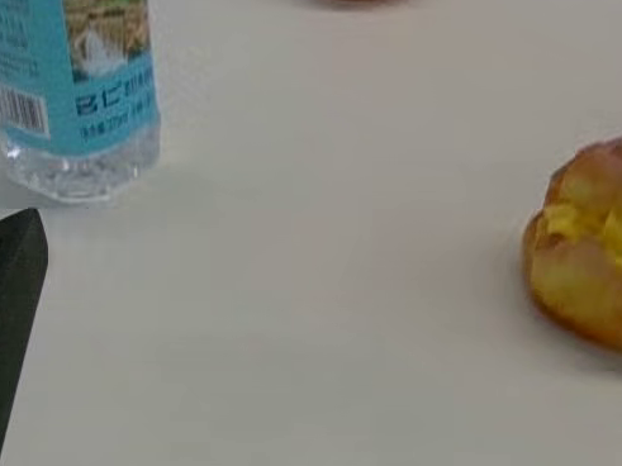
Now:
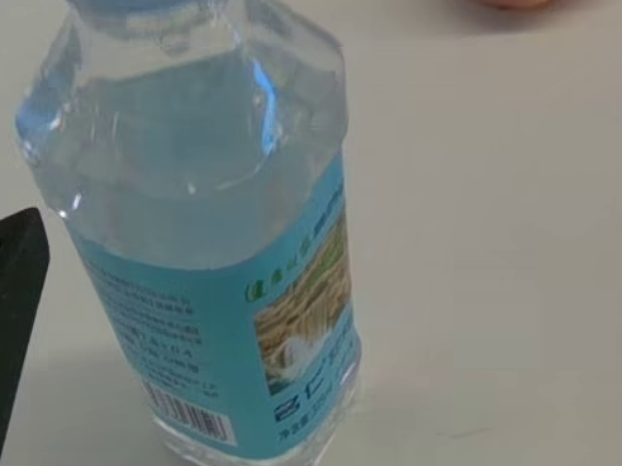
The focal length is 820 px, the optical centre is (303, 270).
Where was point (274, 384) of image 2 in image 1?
[76, 71]
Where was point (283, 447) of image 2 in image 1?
[83, 148]
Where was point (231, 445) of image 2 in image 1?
[45, 138]
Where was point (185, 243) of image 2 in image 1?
out of view
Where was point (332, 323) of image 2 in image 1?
[128, 56]
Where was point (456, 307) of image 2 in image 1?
[245, 134]
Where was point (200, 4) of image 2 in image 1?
out of view
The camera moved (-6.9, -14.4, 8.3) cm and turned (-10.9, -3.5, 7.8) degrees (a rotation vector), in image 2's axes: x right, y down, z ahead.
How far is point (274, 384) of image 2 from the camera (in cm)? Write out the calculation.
In image 1: (76, 71)
Lens distortion: small
Corrected for the turn = (76, 71) rotated by (10.9, 3.5, -7.8) degrees = (80, -67)
Shift in y = -67 - 384 = -451 px
Pixels from centre = -67 - 270 = -337 px
Depth = (focal length * move down - pixels from centre * move ahead) / shift = (820 * (-14.4) - (-337) * 8.3) / (-451) = (-11808 - (-2797.1)) / (-451) = -9010.9 / (-451) = 20.0 cm
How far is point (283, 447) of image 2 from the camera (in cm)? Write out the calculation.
In image 1: (83, 148)
Lens distortion: small
Corrected for the turn = (83, 148) rotated by (10.9, 3.5, -7.8) degrees = (102, 15)
Shift in y = 15 - 447 = -432 px
Pixels from centre = 15 - 270 = -255 px
Depth = (focal length * move down - pixels from centre * move ahead) / shift = (820 * (-14.4) - (-255) * 8.3) / (-432) = (-11808 - (-2116.5)) / (-432) = -9691.5 / (-432) = 22.4 cm
